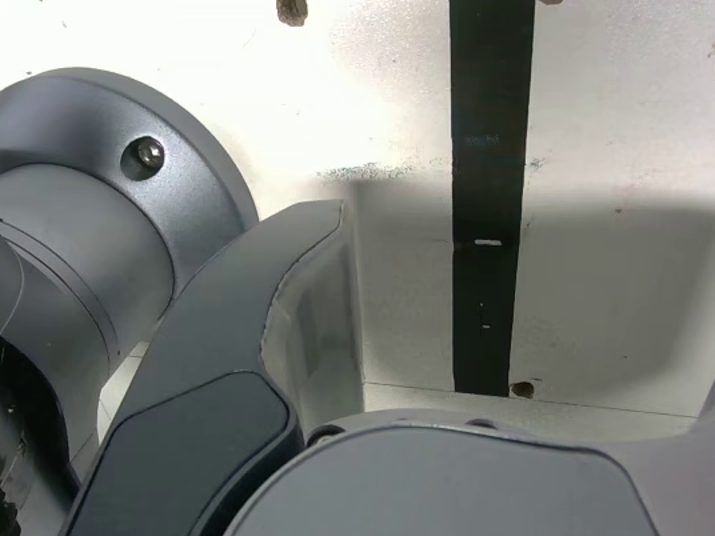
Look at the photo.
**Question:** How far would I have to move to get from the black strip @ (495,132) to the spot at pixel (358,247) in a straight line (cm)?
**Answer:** 5.7 cm

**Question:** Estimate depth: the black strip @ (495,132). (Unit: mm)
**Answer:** 142 mm

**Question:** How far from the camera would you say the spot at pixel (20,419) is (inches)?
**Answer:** 4.5 in

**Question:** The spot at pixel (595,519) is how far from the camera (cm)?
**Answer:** 5.2 cm

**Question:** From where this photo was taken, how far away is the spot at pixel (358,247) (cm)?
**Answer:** 17.3 cm

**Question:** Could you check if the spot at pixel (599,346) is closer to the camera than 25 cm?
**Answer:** yes

